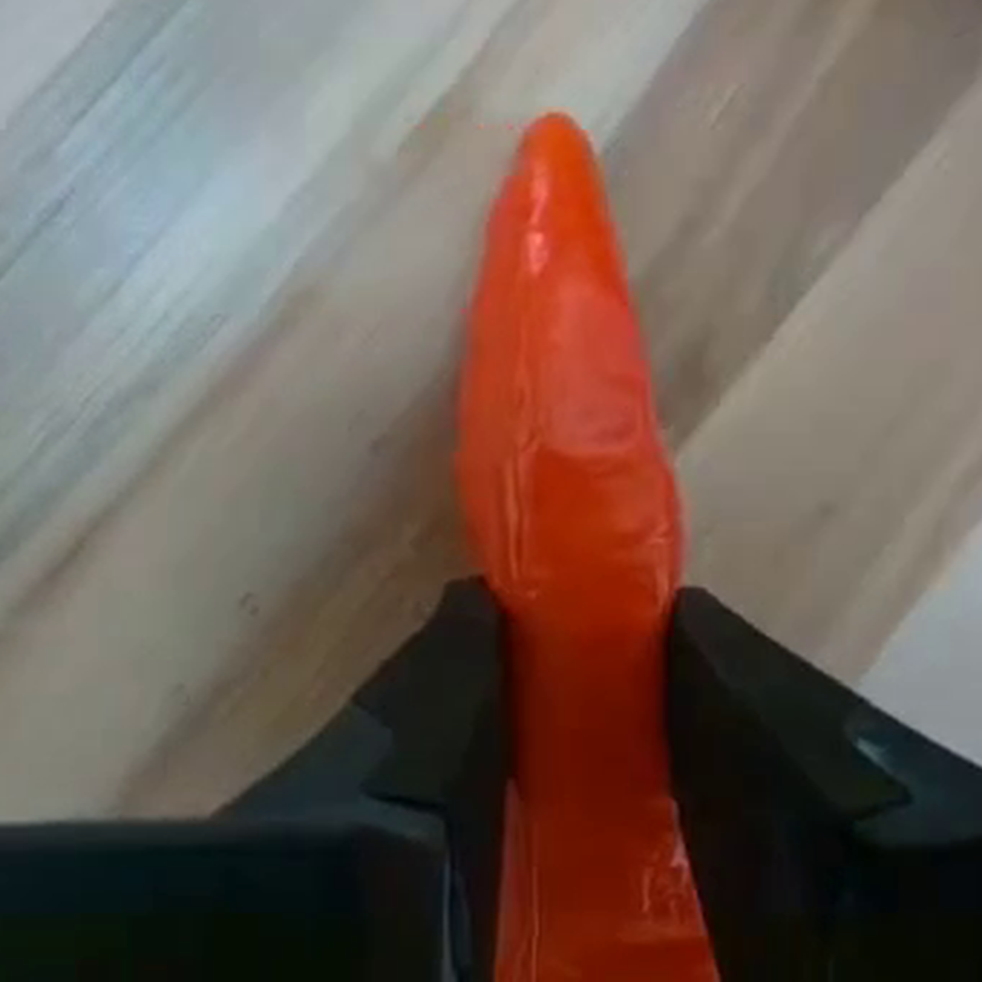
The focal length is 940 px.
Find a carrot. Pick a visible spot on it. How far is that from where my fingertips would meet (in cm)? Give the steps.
Where the fingertips would meet: pixel (584, 637), depth ≈ 11.0 cm
Carrot: pixel (562, 459), depth ≈ 9.3 cm
Ahead = object depth - fingertip depth = 9.3 - 11.0 = -1.7 cm
Right of the fingertips ≈ -0.4 cm
Down from the fingertips ≈ -2.1 cm
Straight-line distance = sqrt(ahead^2 + right^2 + down^2) = sqrt((-1.7)^2 + (-0.4)^2 + (-2.1)^2) = 2.7 cm
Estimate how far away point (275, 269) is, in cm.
11.3
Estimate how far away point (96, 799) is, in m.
0.115
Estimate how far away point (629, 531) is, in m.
0.093
